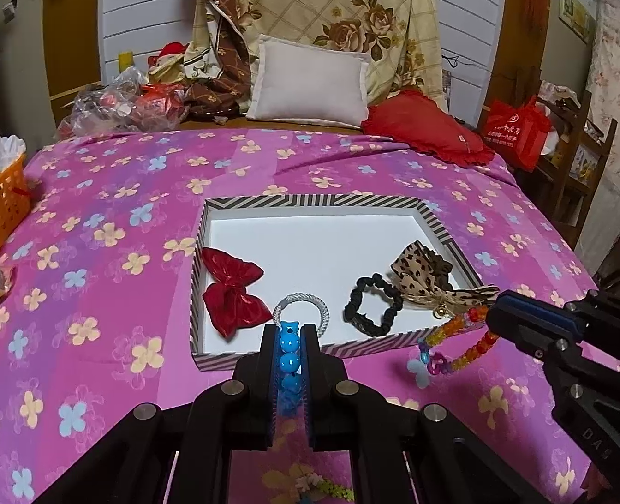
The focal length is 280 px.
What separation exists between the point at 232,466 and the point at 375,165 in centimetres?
58.4

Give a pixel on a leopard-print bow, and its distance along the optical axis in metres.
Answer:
(423, 273), 0.304 metres

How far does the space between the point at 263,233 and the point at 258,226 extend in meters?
0.016

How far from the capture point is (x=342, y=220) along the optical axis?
41.1cm

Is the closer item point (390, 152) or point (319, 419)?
point (319, 419)

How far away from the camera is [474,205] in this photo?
1.740 feet

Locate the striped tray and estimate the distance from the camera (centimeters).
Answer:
[314,202], 39.8 centimeters

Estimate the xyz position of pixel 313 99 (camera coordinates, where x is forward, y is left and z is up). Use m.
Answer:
(0.830, -0.019, 0.496)

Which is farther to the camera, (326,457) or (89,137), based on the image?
(89,137)

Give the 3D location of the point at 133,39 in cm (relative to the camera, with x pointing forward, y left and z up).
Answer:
(73.9, 69.7, 87.8)

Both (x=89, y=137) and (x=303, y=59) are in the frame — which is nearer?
(x=89, y=137)

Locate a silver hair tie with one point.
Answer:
(301, 310)

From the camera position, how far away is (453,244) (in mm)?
356

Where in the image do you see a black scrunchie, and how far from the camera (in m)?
(372,308), 0.304 m

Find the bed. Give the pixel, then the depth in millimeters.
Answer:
[107, 208], 381 millimeters

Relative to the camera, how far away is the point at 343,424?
2.67 inches

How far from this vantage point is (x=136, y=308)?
0.262 meters

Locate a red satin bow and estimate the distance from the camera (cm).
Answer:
(234, 290), 26.9 cm

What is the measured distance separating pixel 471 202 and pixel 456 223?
0.423 ft

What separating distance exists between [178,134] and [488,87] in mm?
1365

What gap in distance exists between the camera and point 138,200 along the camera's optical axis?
1.327 ft

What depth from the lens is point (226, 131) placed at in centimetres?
65.3

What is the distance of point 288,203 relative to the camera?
1.278 feet
